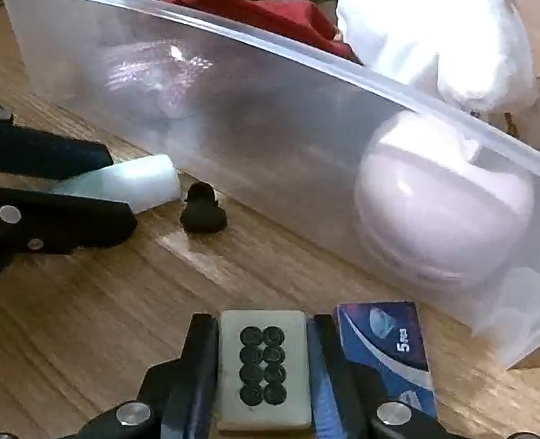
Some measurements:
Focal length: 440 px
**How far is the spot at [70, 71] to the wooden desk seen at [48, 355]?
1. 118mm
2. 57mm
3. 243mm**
1

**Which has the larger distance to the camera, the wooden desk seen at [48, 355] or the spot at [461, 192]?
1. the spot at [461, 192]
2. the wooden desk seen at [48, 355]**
2

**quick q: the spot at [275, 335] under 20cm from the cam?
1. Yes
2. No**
1

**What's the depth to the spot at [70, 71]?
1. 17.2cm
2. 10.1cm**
1

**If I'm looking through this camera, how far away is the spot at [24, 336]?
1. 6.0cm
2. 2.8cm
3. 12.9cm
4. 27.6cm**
3

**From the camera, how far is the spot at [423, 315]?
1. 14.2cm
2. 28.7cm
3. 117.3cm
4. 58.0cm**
1

